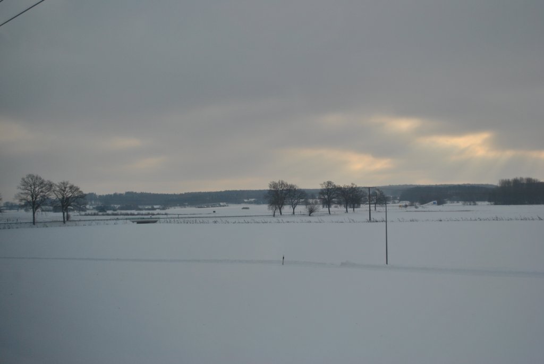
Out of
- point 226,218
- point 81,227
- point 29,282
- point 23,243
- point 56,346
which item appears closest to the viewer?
point 56,346

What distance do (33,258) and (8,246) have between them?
352 inches

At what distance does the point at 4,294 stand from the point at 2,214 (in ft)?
244

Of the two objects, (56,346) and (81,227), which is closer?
(56,346)

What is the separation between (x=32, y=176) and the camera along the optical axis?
6738cm

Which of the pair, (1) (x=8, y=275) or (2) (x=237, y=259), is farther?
(2) (x=237, y=259)

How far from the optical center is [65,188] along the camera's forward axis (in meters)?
72.4

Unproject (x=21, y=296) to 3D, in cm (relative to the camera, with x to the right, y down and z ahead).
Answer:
(-1016, 466, 1442)

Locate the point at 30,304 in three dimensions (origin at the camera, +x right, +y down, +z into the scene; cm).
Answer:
(-902, 457, 1325)

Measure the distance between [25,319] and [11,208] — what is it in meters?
83.6

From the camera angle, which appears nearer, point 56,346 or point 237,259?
point 56,346

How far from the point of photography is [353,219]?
60.7m

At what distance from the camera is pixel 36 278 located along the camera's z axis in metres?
18.5

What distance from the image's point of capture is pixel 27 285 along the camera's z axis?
1681cm

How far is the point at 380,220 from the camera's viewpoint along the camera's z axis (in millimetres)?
53875

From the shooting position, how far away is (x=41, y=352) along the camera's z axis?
8898mm

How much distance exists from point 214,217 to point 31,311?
6115cm

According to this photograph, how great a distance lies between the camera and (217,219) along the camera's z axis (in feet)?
214

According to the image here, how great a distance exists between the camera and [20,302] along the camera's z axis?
1350 cm

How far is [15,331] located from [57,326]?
1.06 meters

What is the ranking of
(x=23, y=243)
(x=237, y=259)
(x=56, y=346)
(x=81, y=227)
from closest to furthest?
1. (x=56, y=346)
2. (x=237, y=259)
3. (x=23, y=243)
4. (x=81, y=227)

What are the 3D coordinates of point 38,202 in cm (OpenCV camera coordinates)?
(-4540, 403, 6912)

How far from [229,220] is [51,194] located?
39.5 metres
